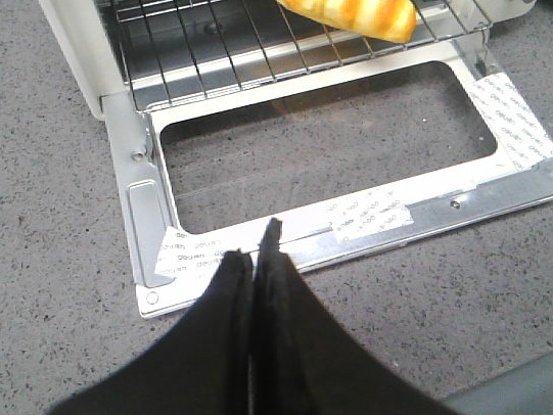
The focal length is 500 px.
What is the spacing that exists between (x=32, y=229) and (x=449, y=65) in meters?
0.32

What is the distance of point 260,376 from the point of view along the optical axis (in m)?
0.10

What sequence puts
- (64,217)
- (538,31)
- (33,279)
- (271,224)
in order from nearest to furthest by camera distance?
(271,224) → (33,279) → (64,217) → (538,31)

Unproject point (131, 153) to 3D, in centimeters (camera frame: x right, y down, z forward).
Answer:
(-9.7, -3.6, 33.0)

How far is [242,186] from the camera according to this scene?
36.5cm

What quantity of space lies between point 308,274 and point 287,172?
8.0cm

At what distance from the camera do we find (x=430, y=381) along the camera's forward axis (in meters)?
0.30

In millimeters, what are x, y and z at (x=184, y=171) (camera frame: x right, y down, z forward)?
(-69, -27, 370)

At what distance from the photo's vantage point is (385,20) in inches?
12.42

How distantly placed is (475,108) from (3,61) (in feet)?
1.26

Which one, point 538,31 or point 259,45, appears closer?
point 259,45

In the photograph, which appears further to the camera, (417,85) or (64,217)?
(417,85)

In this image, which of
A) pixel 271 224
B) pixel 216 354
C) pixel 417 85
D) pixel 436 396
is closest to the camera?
pixel 216 354

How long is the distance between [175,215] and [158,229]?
1.3 cm

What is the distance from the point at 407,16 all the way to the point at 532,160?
125 millimetres

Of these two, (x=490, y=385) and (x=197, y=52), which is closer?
(x=490, y=385)

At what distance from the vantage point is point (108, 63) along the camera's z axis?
1.056 ft

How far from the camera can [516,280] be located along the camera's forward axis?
0.34 m

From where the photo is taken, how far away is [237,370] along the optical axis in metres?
0.08

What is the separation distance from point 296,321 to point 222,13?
0.35m

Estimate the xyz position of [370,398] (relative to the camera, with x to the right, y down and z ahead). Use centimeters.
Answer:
(1.2, 2.4, 6.6)

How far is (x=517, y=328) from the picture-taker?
12.62 inches

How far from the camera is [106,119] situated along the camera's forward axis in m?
0.34
